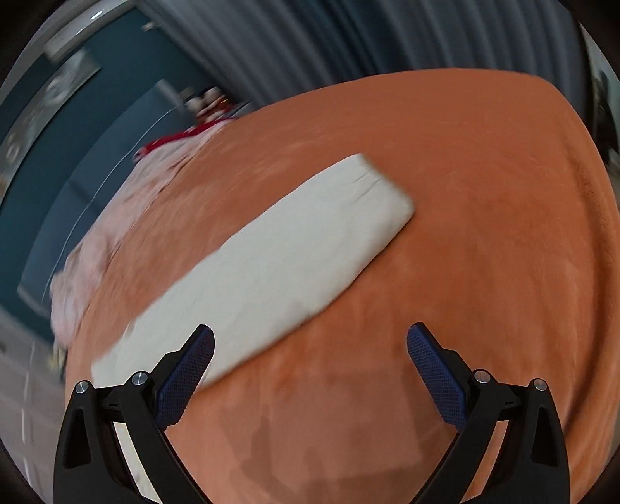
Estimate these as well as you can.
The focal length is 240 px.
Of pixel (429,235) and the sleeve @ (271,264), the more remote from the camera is the sleeve @ (271,264).
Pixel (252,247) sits 0.263 m from the camera.
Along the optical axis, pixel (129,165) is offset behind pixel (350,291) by 0.994 m.
